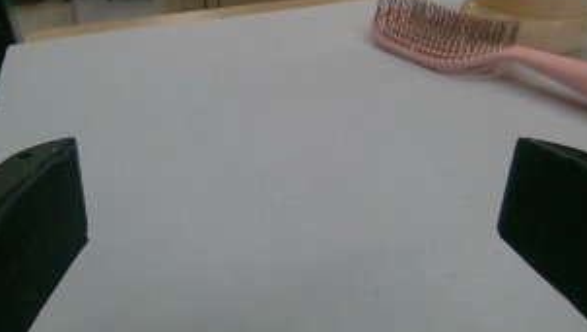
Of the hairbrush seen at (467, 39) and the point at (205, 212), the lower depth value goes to the point at (205, 212).
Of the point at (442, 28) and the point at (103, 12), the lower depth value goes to the point at (442, 28).
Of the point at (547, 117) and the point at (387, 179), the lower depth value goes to the point at (387, 179).
